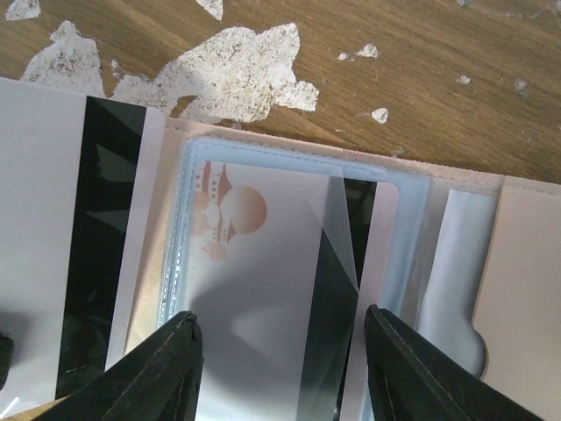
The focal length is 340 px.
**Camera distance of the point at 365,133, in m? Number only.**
0.098

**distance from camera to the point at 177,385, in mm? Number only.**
81

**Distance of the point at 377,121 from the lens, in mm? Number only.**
98

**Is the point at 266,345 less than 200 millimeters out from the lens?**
Yes

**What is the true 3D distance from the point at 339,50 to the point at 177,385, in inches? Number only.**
3.8

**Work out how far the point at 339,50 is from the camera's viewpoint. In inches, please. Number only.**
3.8

